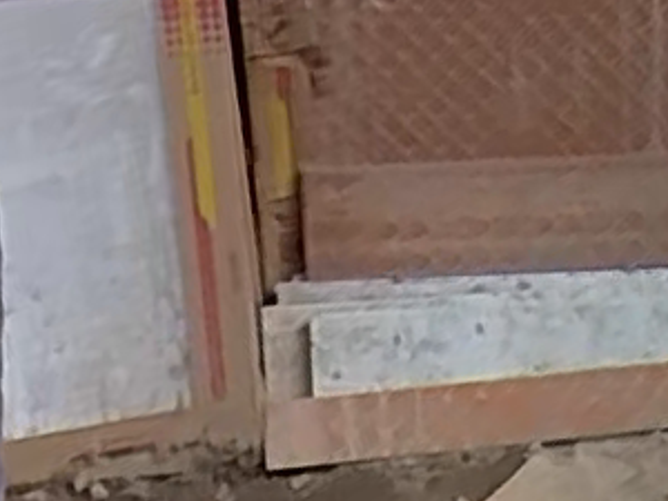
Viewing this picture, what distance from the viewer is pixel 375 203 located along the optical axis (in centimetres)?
130.0

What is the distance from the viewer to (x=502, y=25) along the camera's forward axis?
1289 millimetres

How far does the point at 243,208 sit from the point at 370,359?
19.8cm

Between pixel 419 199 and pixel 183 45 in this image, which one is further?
pixel 419 199

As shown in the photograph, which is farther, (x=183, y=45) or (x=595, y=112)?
(x=595, y=112)

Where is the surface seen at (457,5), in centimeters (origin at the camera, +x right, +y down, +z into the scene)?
(12.6, -25.0, 127.3)

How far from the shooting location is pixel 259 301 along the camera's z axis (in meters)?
1.292

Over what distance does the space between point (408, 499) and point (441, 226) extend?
289 mm

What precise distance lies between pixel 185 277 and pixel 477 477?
0.337 meters

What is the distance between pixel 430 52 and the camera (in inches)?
49.34

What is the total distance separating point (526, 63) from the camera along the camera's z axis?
4.237 feet

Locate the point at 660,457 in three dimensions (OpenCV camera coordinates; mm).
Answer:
(309, 196, 1192)

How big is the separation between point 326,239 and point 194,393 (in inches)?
8.02

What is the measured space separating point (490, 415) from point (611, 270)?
8.00 inches

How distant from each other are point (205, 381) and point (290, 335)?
100 mm

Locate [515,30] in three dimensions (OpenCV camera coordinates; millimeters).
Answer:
(188, -228, 1289)

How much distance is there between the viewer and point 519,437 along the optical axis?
1238mm

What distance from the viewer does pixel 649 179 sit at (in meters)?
1.324

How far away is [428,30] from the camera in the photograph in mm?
1260

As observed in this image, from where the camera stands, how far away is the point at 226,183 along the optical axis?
3.983 feet
